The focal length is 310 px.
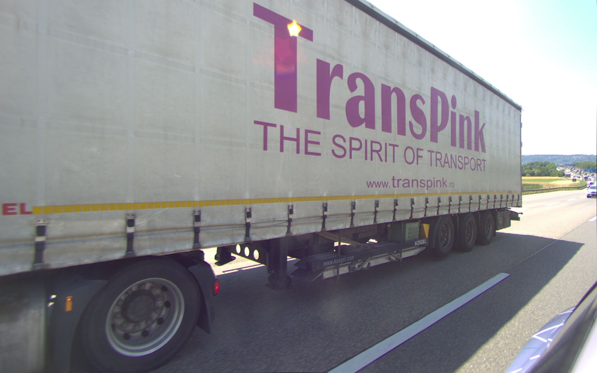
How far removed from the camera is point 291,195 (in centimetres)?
344

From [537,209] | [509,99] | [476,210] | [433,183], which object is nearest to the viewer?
[433,183]

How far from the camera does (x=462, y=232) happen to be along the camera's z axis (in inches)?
267

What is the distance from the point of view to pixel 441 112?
6.02 meters

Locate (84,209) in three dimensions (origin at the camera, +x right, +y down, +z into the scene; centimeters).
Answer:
(-144, 17, 212)

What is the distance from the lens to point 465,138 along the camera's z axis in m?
6.83

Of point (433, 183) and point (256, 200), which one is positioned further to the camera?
point (433, 183)

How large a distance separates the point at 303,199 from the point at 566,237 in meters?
9.59

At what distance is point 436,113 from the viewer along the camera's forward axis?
591cm

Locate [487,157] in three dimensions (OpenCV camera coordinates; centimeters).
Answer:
(475, -60, 761)

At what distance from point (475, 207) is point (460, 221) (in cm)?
67

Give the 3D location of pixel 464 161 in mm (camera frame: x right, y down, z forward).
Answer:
(3693, -455, 6722)

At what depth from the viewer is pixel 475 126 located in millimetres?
7133

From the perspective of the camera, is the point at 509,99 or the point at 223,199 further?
the point at 509,99

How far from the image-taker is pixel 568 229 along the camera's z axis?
1040 cm

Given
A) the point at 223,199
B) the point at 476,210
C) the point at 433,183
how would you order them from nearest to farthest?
the point at 223,199 < the point at 433,183 < the point at 476,210

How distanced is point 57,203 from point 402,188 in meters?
4.44

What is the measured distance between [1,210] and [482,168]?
8398mm

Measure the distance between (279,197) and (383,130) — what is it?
2266mm

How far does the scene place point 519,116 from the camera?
31.5ft

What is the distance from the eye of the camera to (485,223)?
7.94m

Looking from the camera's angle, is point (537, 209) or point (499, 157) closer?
point (499, 157)

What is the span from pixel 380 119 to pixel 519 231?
8.66 m
